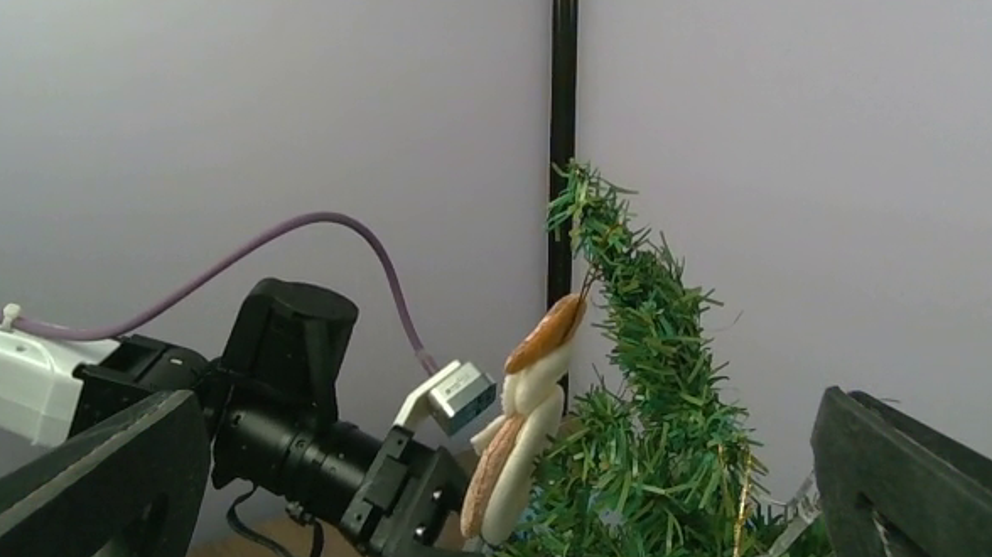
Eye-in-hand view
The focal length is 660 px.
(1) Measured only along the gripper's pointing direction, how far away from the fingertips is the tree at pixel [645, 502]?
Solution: Still 0.106 m.
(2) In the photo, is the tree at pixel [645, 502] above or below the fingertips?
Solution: In the photo, the tree at pixel [645, 502] is below the fingertips.
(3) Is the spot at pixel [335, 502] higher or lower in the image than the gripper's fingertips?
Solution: In the image, the spot at pixel [335, 502] appears lower than the gripper's fingertips.
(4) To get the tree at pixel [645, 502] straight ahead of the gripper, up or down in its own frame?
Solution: The gripper should go down.
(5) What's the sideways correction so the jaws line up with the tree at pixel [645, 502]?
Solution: Should be 0.054 m right.
